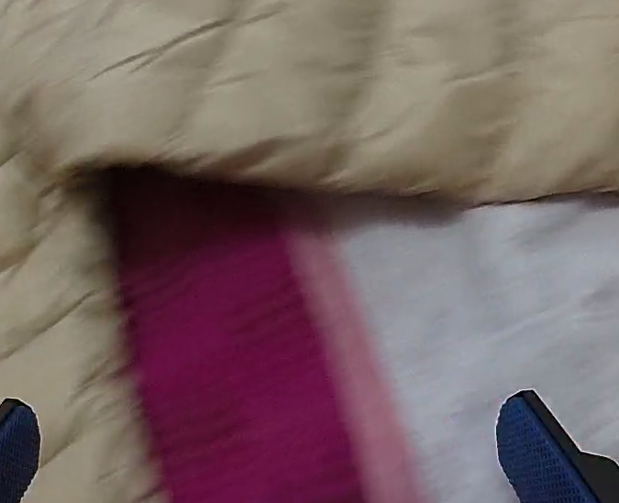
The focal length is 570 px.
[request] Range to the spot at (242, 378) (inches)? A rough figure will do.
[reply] I'd estimate 6in.
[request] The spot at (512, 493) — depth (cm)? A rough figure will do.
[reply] Its depth is about 12cm.
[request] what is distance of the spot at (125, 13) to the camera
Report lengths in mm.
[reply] Looks like 182mm.
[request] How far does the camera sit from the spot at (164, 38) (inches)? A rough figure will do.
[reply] 7in or so.
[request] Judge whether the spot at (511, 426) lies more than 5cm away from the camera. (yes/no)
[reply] Yes.
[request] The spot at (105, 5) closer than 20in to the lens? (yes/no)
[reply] Yes.
